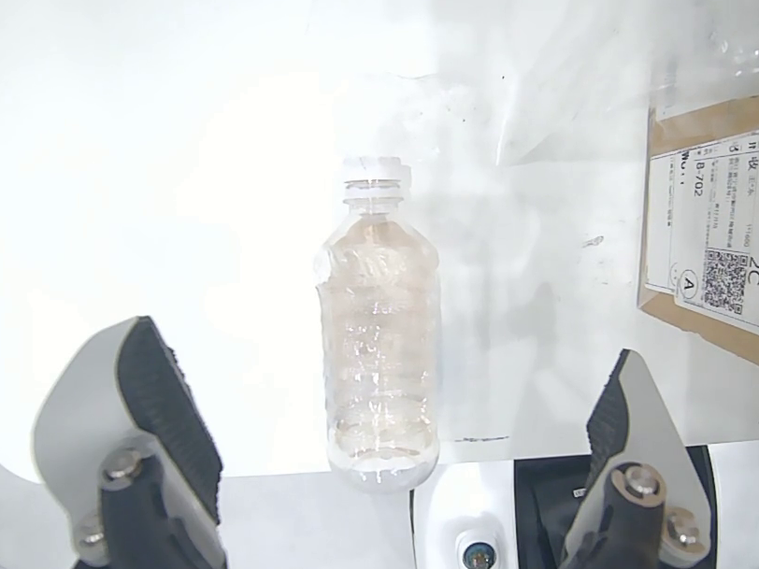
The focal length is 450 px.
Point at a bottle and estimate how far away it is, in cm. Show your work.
Pixel: (377, 267)
Opposite edges: (377, 157), (379, 490)
Size in pixels = √((379 - 377)² + (490 - 157)²) = 333 px
Physical size ≈ 18.3 cm
Distance = focal length · physical size / size in pixels = 450 · 18.3 / 333 = 24.7 cm
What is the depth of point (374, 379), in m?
0.25
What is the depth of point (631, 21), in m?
0.23
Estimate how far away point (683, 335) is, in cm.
29.1
